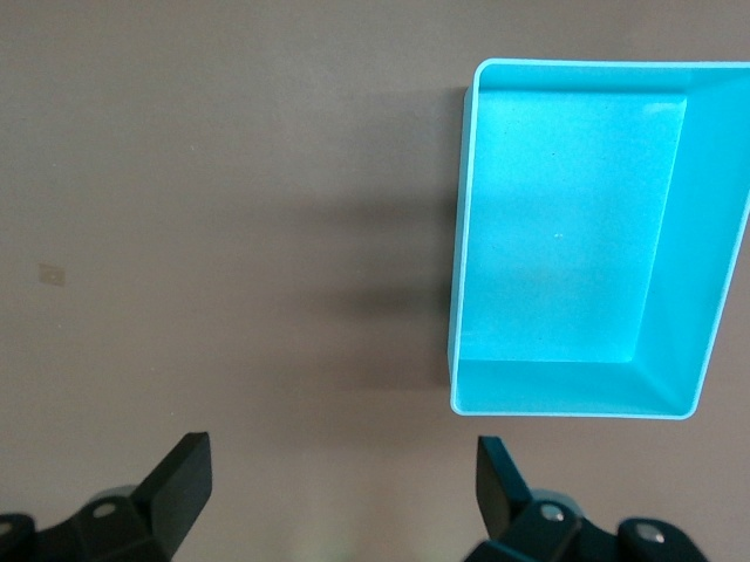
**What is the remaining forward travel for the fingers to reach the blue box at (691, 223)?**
Looks like 11.3 inches.

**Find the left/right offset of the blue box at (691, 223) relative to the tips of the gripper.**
12.7 inches to the right.

